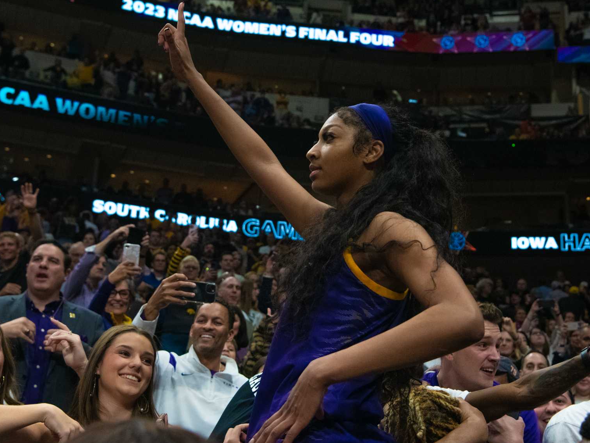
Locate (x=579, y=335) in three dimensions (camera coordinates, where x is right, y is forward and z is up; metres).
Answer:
(2.76, 7.09, -1.11)

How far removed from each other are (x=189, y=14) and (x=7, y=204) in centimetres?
1274

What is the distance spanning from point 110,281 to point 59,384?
2.22ft

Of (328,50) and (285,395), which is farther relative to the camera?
(328,50)

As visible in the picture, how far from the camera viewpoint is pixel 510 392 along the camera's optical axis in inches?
97.3

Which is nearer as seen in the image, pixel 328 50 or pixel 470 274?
pixel 470 274

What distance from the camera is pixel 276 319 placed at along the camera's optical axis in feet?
7.02

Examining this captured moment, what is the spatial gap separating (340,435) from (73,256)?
6.48 metres

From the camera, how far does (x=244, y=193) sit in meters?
24.3

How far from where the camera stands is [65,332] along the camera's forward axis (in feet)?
11.4

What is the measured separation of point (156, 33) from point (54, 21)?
335cm

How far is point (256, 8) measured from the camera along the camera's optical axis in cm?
2324

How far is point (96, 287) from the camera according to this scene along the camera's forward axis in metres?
6.31

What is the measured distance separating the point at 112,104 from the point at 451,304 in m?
18.9

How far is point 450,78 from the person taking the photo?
82.8ft

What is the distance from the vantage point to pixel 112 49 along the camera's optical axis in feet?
77.3

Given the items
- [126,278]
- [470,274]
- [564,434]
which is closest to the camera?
[564,434]

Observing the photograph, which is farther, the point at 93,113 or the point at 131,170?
the point at 131,170

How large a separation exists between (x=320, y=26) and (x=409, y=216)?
72.2 feet

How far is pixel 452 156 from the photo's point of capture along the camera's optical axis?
2.27 metres

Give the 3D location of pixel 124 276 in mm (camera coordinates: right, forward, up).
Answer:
(-957, 4222, -307)

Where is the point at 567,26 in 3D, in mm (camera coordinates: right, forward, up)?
(8863, 23577, 6333)

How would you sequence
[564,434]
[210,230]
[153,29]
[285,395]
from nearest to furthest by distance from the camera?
[285,395] < [564,434] < [210,230] < [153,29]
